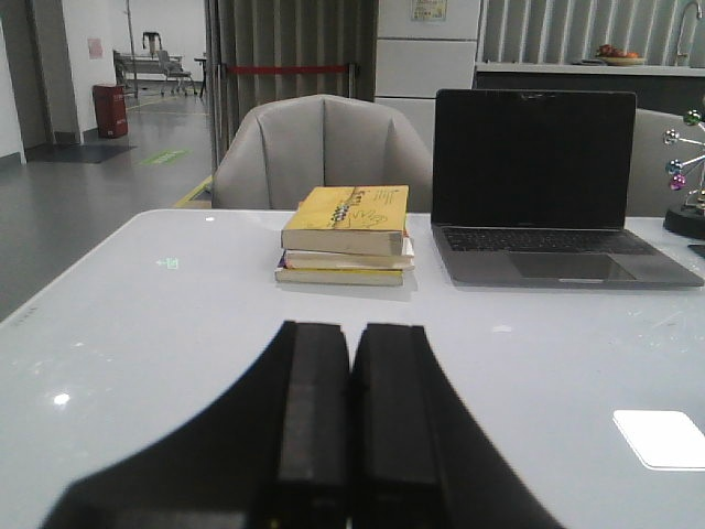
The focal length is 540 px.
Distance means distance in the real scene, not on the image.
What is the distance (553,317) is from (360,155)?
696 mm

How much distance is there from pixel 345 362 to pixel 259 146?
3.506ft

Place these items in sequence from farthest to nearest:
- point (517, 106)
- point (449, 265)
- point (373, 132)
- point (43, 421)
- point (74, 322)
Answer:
point (373, 132) → point (517, 106) → point (449, 265) → point (74, 322) → point (43, 421)

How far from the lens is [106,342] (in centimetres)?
51.6

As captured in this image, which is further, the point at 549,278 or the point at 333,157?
the point at 333,157

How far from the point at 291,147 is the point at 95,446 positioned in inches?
33.70

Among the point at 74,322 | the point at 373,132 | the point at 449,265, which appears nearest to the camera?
the point at 74,322

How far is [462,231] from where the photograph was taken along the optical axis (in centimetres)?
81.0

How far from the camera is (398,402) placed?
0.285 ft

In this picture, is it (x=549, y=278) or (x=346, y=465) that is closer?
(x=346, y=465)

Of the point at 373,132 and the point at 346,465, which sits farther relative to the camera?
the point at 373,132

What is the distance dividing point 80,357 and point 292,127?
76.7cm

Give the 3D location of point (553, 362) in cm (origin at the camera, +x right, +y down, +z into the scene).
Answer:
(18.3, 11.1, 49.6)

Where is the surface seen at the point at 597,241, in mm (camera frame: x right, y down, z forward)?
(350, 3, 779)

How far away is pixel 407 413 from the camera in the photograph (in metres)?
0.08

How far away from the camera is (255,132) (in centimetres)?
113.2

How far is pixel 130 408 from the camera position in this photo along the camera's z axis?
16.68 inches

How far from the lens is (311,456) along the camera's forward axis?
0.246ft

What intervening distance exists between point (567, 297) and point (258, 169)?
70.0 cm

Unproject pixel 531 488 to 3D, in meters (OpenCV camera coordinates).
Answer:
(0.116, 0.161, 0.353)

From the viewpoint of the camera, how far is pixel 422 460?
0.243 ft

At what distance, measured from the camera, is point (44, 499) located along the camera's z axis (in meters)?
0.34

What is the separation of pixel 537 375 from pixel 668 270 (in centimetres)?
32.2
